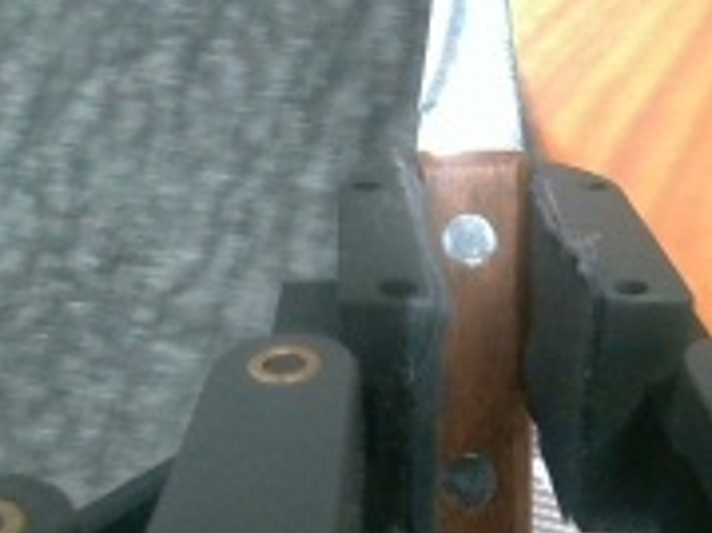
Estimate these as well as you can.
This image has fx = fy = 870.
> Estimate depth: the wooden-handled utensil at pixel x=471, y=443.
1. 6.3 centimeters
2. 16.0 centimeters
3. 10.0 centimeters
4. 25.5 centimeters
3
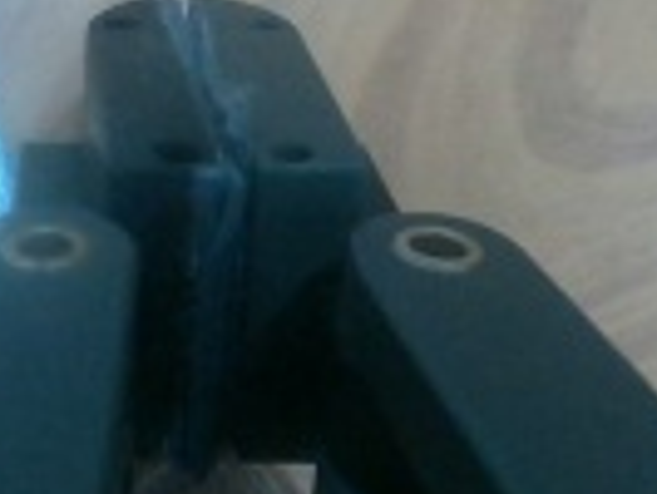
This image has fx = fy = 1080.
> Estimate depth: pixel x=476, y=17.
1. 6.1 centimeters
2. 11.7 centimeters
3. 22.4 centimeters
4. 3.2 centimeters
2
